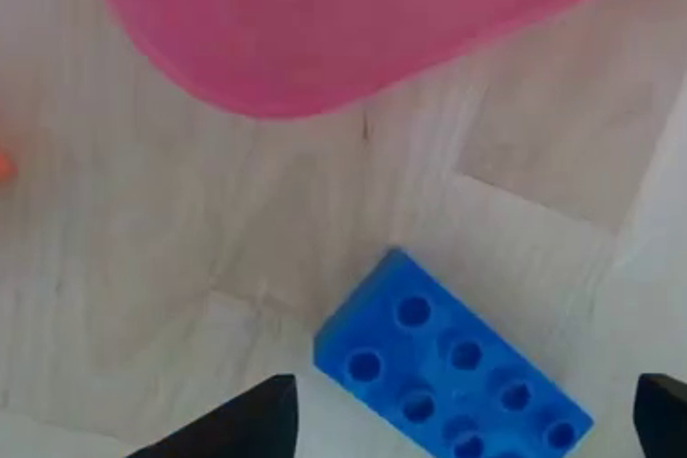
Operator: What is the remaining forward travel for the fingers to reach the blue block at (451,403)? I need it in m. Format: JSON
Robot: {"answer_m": 0.016}
